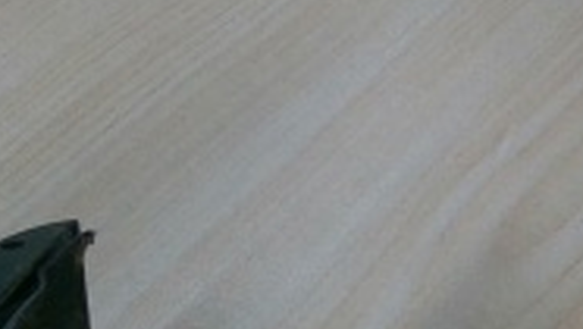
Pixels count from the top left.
What depth does the camera see point (283, 224) at?
around 5.1 in
distance from point (421, 267) to point (164, 79)?
around 2.7 in
How far apart are point (318, 208) and point (61, 26) in real space, point to point?
around 3.0 in
Estimate the camera's range to point (286, 227).
around 5.1 in
Quick one: depth of point (318, 208)?
around 5.2 in
